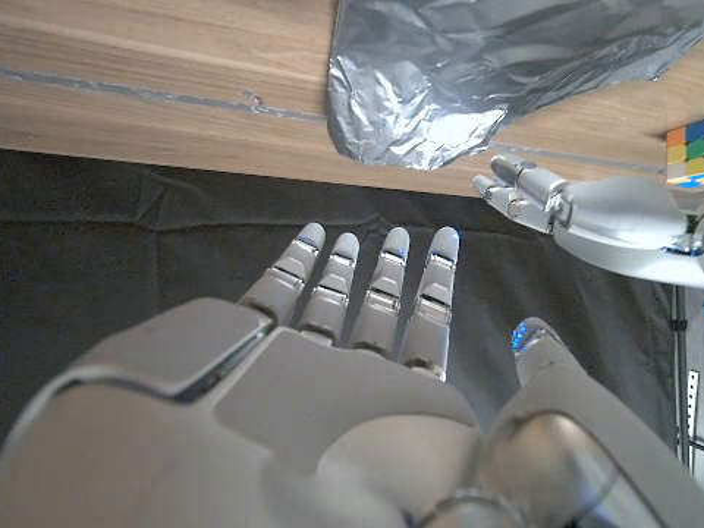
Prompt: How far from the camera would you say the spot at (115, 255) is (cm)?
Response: From where the picture was taken, the spot at (115, 255) is about 59.8 cm away.

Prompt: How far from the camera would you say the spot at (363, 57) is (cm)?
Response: From where the picture was taken, the spot at (363, 57) is about 26.7 cm away.

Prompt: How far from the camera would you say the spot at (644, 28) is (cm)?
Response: From where the picture was taken, the spot at (644, 28) is about 20.8 cm away.

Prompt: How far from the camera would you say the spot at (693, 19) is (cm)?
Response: From where the picture was taken, the spot at (693, 19) is about 19.5 cm away.

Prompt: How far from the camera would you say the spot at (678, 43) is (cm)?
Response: From where the picture was taken, the spot at (678, 43) is about 21.4 cm away.

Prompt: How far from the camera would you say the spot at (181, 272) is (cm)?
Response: From where the picture was taken, the spot at (181, 272) is about 60.3 cm away.

